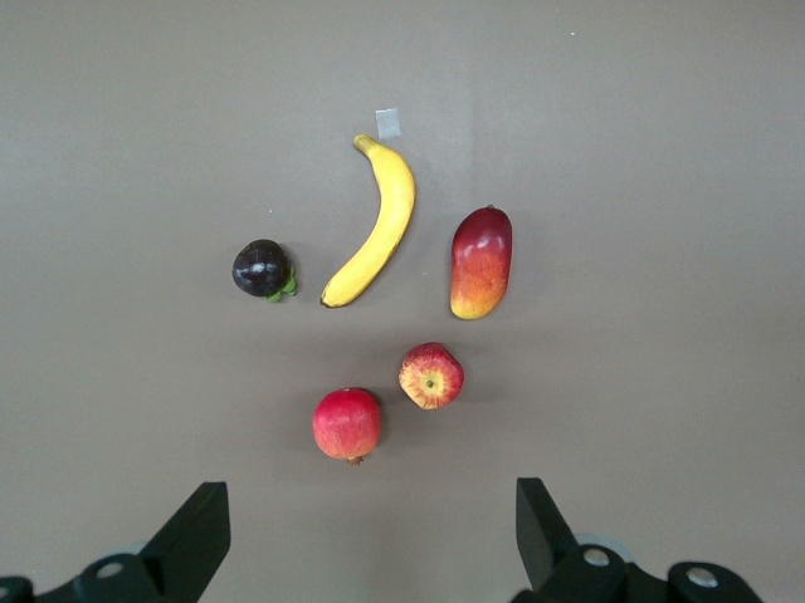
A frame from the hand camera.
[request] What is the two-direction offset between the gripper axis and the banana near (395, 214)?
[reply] left: 0.2 centimeters, up: 12.8 centimeters
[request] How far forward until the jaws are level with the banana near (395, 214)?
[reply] 35.6 centimeters
